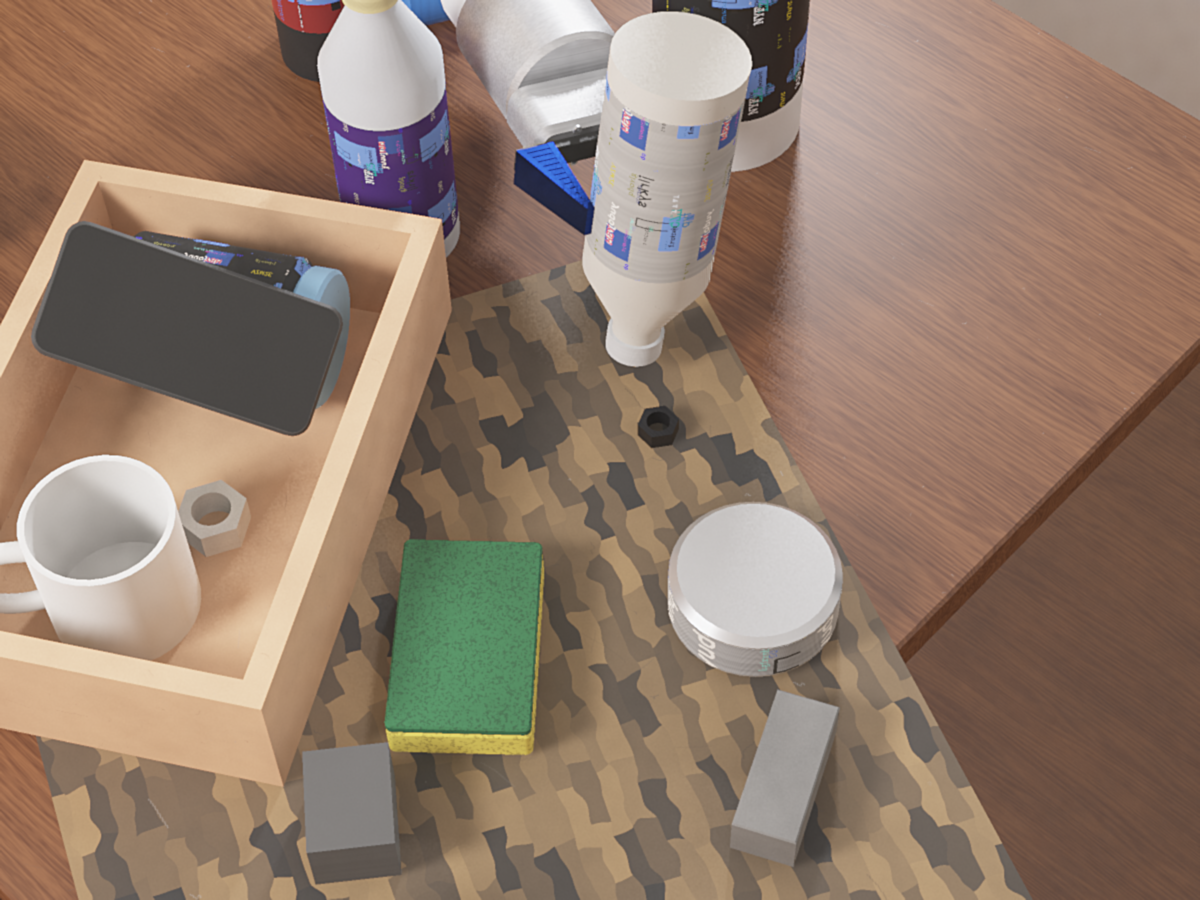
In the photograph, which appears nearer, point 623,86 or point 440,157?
point 623,86

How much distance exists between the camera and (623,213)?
1.05m

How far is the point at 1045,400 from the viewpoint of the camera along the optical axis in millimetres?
1162

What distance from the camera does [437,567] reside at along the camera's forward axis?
107.4cm

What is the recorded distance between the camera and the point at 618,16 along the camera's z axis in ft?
4.40

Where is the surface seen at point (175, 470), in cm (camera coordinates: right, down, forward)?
(-22.2, 1.1, 113.9)

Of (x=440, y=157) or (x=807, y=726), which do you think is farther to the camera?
(x=440, y=157)

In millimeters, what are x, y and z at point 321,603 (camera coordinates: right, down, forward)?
(-134, 74, 1042)

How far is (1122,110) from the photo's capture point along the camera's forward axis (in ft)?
4.22

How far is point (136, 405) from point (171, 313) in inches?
4.15

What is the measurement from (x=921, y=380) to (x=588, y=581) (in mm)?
219

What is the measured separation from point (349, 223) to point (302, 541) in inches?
7.90

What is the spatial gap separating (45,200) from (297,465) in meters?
0.25

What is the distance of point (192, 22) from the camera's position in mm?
1343

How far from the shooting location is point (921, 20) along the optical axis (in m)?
1.33

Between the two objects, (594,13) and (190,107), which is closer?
(594,13)

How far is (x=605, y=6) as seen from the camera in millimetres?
1345

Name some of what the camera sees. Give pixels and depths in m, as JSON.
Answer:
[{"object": "block", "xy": [351, 813], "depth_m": 0.987}, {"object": "bottle", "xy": [662, 172], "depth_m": 1.029}]
